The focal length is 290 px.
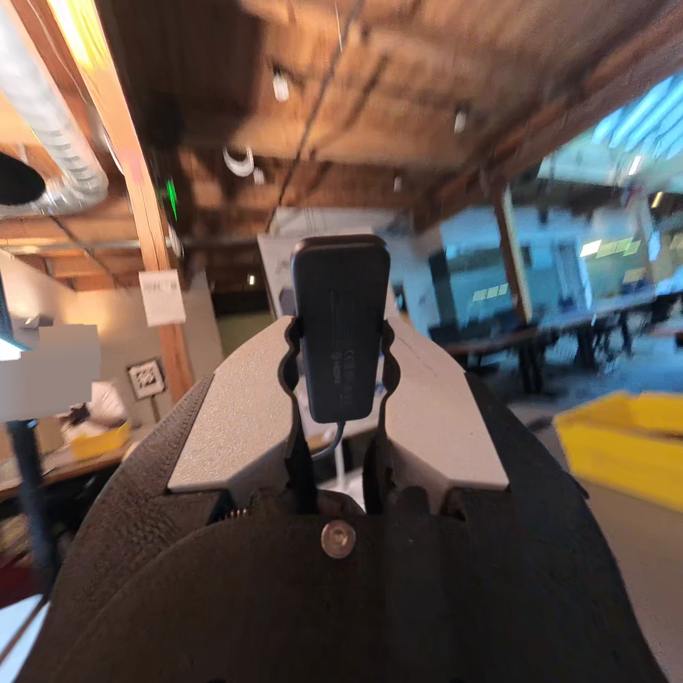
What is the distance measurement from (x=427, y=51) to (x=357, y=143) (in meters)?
1.205

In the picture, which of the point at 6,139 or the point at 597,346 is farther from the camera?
the point at 597,346

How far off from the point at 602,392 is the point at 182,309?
4.083 metres

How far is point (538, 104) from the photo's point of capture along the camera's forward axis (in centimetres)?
363.0

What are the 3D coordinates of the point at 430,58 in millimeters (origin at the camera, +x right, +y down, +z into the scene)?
(747, -2365, 2392)

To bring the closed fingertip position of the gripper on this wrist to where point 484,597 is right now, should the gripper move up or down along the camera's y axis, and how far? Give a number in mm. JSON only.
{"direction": "down", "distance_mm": 48}

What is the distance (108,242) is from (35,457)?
427.5 cm

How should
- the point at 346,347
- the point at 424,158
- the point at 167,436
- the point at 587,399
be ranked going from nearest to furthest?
1. the point at 167,436
2. the point at 346,347
3. the point at 587,399
4. the point at 424,158

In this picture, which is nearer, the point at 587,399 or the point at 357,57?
the point at 357,57

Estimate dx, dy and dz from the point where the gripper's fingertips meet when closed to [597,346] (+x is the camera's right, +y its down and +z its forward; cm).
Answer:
(351.2, 8.0, 378.3)

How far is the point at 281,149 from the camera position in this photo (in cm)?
301.7

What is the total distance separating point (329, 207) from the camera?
4.694 meters

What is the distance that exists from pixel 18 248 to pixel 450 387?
5.334 m

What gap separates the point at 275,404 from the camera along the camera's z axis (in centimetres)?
8.1

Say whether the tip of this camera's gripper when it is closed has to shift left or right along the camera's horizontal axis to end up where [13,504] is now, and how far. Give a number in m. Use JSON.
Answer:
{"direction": "left", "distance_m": 1.408}

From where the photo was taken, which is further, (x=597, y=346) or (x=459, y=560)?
(x=597, y=346)

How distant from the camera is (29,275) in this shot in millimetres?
4073

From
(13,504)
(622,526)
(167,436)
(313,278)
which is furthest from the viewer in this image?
(13,504)

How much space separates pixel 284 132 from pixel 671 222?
6572 mm

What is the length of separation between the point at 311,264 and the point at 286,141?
3.651 m

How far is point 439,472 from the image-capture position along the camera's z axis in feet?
0.208

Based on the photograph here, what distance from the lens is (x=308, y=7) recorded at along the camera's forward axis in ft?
6.139

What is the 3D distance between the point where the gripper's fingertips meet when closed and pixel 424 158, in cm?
459.4

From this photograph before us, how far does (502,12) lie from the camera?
2.428 m

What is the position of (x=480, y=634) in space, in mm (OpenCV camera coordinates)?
(19, 40, 40)

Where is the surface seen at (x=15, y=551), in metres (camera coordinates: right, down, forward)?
(-1.847, 1.188, 1.624)

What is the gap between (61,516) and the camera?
1423 millimetres
